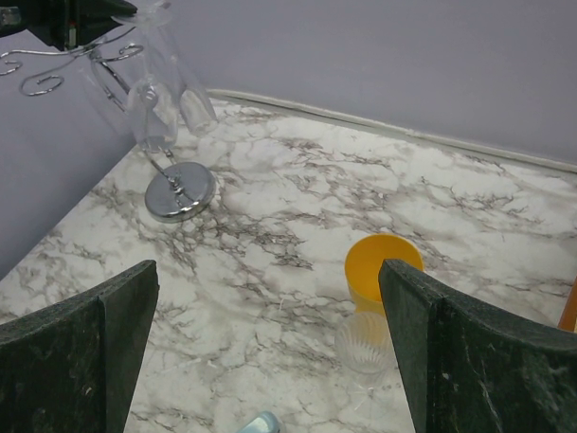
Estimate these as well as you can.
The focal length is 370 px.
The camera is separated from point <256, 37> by 78 cm.
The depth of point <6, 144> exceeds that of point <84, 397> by 60 cm.
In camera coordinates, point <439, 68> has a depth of 63 cm.
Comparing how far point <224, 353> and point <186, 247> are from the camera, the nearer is point <224, 353>.
